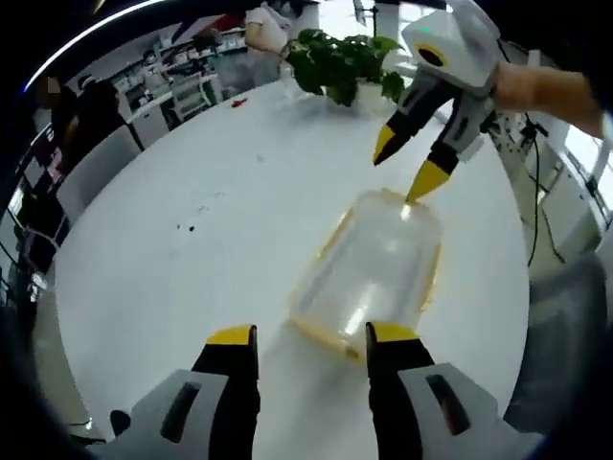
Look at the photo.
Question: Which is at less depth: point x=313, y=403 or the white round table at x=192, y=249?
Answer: point x=313, y=403

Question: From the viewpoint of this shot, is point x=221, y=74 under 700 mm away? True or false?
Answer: false

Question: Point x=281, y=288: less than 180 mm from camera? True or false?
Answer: false

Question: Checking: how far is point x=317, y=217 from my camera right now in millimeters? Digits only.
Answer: 304

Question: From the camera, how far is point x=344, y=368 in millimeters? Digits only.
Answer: 178

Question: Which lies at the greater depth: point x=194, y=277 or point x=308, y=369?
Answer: point x=194, y=277

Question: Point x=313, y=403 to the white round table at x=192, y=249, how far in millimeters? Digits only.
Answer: 270

